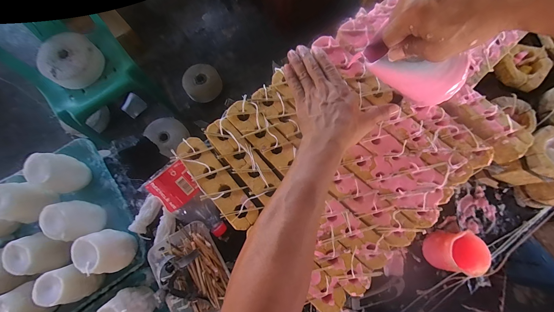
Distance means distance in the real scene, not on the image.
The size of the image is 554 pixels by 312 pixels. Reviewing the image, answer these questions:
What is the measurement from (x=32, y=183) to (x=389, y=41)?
2.267ft

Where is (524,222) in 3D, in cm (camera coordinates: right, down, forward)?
(55.8, 15.1, 59.1)

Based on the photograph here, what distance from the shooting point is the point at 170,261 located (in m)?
0.49

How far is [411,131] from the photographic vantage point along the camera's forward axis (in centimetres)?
42.0

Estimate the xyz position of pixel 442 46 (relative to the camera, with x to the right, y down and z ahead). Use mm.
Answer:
(169, -112, 268)

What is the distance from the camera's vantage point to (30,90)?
3.469 feet

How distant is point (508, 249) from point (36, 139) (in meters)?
1.94

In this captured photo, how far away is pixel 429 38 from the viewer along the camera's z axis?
0.878ft

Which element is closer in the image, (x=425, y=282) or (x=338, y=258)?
(x=338, y=258)

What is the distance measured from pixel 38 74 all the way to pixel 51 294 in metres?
0.90

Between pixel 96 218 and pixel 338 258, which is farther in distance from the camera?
pixel 96 218

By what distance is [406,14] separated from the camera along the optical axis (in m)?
0.27

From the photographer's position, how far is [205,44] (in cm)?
155.2

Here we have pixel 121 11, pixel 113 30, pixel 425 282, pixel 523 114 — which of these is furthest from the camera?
pixel 121 11

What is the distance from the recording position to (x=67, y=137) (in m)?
1.34

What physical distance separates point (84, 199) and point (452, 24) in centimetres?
74.8

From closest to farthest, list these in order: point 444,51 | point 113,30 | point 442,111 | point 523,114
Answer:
point 444,51 → point 442,111 → point 523,114 → point 113,30

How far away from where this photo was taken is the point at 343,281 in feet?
1.20

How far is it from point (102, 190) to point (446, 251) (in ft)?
2.47

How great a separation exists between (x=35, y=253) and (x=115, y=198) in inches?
6.48

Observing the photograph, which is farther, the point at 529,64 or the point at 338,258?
the point at 529,64

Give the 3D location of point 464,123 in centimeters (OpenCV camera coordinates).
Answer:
(30.9, -5.4, 43.3)

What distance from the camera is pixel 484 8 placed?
0.780 feet
